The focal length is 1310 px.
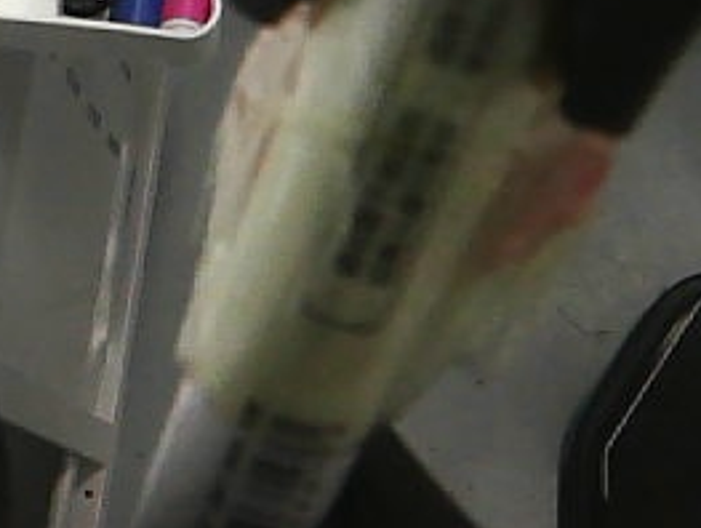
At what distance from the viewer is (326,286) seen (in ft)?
0.289

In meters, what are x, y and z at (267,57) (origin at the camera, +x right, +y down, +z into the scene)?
(-0.005, -0.014, 0.088)

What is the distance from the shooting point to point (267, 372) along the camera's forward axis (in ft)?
0.306

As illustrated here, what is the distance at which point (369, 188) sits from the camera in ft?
0.276

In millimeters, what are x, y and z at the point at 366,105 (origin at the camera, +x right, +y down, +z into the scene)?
(1, -10, 81)

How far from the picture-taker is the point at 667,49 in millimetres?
79

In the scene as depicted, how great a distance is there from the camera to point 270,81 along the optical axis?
0.087 meters

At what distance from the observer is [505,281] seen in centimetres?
9.9

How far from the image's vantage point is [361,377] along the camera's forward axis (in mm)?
93

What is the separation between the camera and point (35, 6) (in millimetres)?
392

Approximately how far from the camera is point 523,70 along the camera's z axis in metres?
0.081

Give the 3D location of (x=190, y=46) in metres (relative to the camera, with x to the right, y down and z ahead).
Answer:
(-0.047, -0.065, 0.390)

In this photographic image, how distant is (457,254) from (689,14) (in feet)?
0.073

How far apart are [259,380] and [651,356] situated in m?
0.877

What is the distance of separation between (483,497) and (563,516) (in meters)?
0.058
